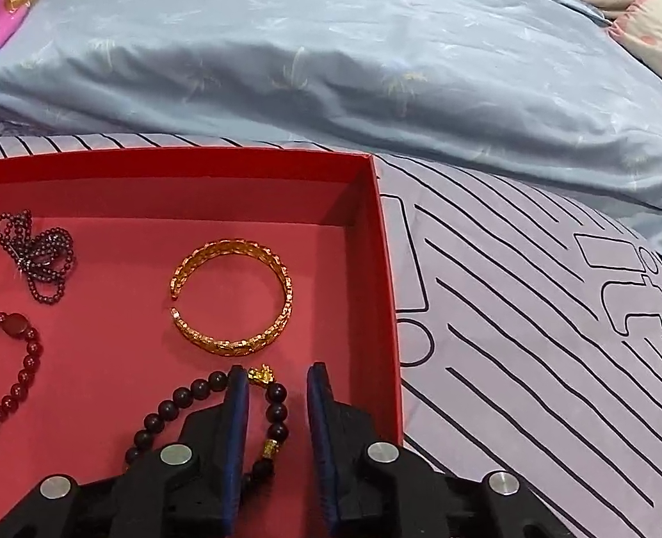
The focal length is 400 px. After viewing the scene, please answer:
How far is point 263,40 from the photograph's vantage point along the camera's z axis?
0.284 metres

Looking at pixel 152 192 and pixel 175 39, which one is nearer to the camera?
pixel 152 192

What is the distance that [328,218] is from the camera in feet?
0.671

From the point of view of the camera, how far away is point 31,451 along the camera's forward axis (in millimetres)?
120

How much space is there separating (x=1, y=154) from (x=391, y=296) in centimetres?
31.8

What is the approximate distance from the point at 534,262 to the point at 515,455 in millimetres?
115

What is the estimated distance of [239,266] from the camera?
0.189 meters

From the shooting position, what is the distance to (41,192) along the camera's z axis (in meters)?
0.178

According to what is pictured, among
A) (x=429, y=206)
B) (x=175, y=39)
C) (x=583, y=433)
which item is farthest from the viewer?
(x=175, y=39)

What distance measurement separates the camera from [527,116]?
0.989 ft

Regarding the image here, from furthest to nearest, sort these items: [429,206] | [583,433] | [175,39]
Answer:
[175,39], [429,206], [583,433]

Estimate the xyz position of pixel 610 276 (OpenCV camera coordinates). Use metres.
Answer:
(0.191, 0.003, 0.220)

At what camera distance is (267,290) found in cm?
18.3

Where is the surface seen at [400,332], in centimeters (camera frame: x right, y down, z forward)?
(3.2, 2.9, 17.9)

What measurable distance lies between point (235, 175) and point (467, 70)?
0.240 metres

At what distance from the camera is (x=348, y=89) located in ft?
0.989

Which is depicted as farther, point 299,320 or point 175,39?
point 175,39

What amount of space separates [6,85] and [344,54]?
1.137 ft

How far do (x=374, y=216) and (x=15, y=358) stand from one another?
0.596ft

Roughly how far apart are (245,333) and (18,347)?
0.382ft

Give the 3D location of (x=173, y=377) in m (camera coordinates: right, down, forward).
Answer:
(-0.065, 0.046, 0.153)

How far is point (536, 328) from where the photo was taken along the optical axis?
18.8cm

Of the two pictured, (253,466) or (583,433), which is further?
(583,433)
